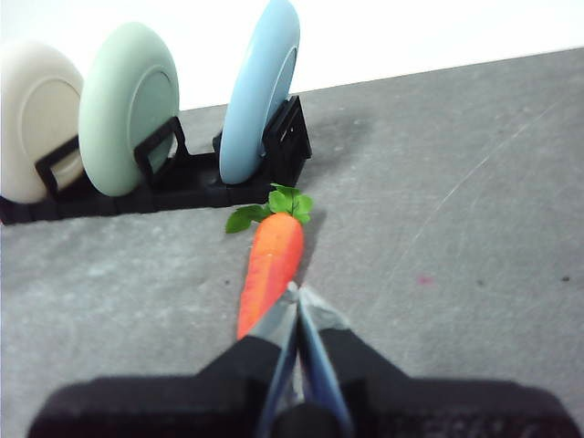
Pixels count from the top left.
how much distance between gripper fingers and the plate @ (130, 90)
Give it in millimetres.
357
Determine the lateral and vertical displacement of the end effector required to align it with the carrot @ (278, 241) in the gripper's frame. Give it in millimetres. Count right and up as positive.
[-16, -62]
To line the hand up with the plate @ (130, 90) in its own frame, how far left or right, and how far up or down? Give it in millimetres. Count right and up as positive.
[-166, 41]
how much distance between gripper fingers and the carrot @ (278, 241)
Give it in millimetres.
190
